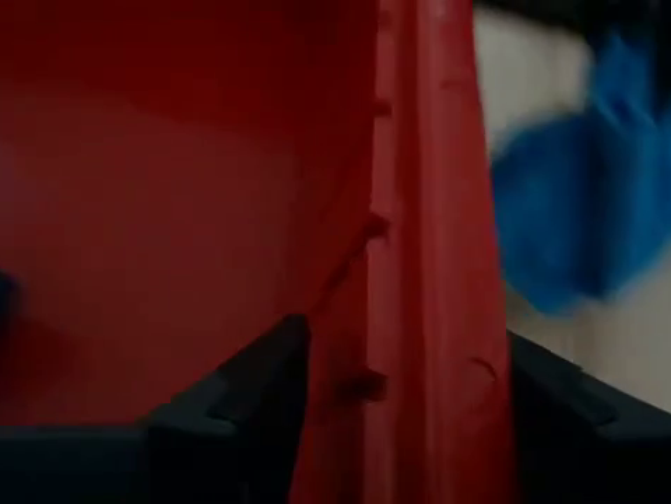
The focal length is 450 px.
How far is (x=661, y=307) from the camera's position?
1.090 ft

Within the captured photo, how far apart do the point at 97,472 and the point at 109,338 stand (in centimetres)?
13.3

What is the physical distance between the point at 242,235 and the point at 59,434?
0.146m

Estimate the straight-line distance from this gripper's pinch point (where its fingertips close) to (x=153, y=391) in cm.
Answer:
9.3

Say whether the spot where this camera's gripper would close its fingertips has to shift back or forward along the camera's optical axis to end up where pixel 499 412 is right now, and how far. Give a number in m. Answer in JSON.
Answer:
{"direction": "back", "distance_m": 0.033}

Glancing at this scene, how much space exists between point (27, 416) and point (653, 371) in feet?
1.193

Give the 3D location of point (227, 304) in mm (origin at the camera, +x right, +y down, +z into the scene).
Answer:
(-40, 19, 170)

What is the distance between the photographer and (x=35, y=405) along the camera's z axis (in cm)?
14.5

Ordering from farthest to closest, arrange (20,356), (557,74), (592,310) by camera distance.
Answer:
1. (557,74)
2. (592,310)
3. (20,356)

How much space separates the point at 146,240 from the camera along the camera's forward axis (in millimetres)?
169

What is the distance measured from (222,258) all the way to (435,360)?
11.5cm

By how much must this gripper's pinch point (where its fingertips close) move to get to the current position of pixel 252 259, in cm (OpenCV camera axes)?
(-4.6, -1.7, 6.8)

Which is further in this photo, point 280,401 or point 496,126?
point 496,126

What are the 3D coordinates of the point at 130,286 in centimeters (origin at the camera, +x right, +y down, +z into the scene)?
(-7.2, 1.2, 16.3)

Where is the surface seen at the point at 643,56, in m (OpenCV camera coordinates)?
(0.176, -0.112, 0.250)

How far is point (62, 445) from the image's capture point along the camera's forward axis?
0.116ft

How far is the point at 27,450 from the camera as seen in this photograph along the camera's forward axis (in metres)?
0.035

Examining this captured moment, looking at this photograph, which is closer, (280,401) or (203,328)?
(280,401)

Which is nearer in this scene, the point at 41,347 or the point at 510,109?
the point at 41,347

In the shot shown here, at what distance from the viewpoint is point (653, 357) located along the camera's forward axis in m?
0.313

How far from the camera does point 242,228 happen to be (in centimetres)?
18.0

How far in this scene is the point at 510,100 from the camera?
40.6 centimetres

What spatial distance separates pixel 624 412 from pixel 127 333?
0.148 m

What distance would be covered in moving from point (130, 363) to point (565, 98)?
426 mm

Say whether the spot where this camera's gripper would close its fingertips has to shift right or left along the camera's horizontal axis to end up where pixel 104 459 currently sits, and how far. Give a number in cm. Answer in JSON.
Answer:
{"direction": "left", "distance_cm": 3.3}

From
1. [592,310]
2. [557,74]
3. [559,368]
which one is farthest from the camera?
[557,74]

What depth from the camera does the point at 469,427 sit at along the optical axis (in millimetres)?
73
